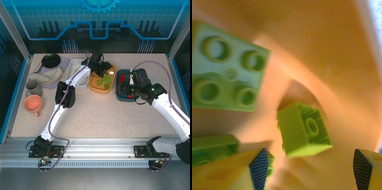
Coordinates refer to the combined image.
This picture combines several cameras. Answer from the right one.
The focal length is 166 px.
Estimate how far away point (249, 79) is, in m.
0.081
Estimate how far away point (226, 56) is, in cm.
7.0
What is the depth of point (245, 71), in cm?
7.8
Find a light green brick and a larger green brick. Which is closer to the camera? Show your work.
Light green brick: pixel (304, 130), depth: about 10.7 cm
Larger green brick: pixel (223, 73), depth: about 7.1 cm
Compare the depths: 7.1 < 10.7
Closer: larger green brick
